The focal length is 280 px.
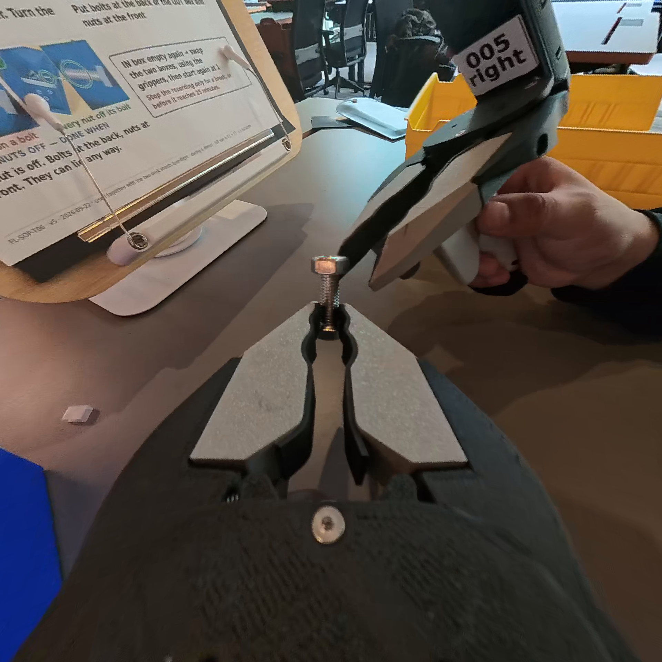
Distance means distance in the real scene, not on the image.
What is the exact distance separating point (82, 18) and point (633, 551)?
1.525 feet

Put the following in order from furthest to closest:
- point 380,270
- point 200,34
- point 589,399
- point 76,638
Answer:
point 200,34 → point 589,399 → point 380,270 → point 76,638

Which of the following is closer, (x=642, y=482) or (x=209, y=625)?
(x=209, y=625)

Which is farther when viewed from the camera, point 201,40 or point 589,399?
point 201,40

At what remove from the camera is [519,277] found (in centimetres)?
20.8

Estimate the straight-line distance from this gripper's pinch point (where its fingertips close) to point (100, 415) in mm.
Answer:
202

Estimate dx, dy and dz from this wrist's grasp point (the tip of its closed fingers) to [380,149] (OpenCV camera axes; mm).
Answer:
(90, -315, 352)

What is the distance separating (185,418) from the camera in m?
0.075

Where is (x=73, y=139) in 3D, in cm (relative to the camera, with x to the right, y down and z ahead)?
(-16.7, -12.5, 18.1)

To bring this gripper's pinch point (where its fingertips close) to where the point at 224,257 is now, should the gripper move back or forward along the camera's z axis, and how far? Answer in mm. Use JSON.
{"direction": "forward", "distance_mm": 176}

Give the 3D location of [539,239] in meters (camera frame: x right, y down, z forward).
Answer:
(0.133, -0.059, 0.177)

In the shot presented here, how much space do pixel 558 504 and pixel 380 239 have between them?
0.624 feet

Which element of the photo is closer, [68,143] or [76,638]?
[76,638]

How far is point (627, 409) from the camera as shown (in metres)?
0.195

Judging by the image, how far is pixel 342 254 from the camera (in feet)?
0.529

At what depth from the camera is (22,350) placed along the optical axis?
254 mm

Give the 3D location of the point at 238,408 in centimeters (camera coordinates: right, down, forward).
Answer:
(-2.6, 2.1, 7.7)

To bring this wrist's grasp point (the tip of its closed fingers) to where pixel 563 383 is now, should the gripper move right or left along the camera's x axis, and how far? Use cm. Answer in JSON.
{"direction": "right", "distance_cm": 17.6}

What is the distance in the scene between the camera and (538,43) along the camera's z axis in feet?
0.486

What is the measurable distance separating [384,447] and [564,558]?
0.036 meters

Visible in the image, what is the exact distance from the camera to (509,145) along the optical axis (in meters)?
0.129

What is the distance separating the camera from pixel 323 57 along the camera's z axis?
7.768ft

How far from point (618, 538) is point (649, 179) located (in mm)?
307

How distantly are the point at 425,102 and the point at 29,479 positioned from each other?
55.7cm

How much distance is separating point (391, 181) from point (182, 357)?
0.714 feet

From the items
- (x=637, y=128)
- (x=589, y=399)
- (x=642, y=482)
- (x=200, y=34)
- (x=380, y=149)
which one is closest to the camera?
(x=642, y=482)

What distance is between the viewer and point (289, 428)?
0.071m
